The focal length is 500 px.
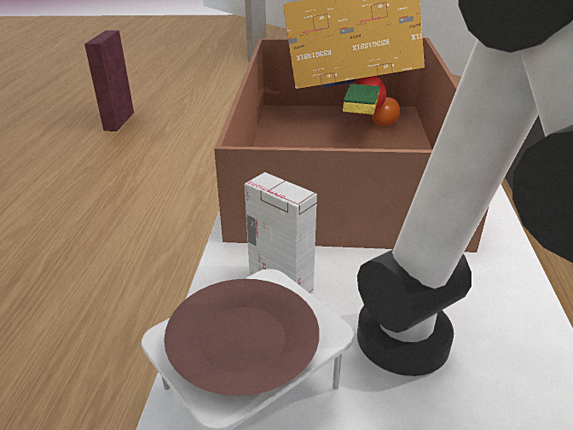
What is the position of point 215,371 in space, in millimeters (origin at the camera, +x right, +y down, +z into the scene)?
(-70, 153, 489)

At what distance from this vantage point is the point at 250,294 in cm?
57.6

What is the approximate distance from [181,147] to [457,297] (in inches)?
86.38

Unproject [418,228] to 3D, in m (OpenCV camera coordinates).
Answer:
(0.130, 0.013, 0.507)

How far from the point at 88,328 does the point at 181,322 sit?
114.5cm

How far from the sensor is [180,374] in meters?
0.475

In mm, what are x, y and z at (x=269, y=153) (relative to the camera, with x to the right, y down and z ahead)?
(-26, -88, 726)

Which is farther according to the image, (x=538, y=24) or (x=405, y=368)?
(x=405, y=368)

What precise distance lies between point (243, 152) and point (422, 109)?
0.626 meters

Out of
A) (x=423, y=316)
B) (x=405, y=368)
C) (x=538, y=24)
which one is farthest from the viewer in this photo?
(x=405, y=368)

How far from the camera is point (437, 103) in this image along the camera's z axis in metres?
1.050

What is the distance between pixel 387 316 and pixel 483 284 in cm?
23.5

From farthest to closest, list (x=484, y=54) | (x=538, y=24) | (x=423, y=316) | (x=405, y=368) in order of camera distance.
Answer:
1. (x=405, y=368)
2. (x=423, y=316)
3. (x=484, y=54)
4. (x=538, y=24)

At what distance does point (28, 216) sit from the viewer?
81.10 inches

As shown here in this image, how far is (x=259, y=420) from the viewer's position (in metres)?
0.551

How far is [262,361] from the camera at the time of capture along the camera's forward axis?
50.5cm

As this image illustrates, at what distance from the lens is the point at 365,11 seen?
1026 mm

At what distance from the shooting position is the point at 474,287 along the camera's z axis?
0.734 meters

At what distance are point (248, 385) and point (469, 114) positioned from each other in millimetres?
307

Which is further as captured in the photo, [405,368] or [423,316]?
[405,368]

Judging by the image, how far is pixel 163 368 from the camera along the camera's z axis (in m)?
0.501

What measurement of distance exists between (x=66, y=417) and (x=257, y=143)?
0.869 meters
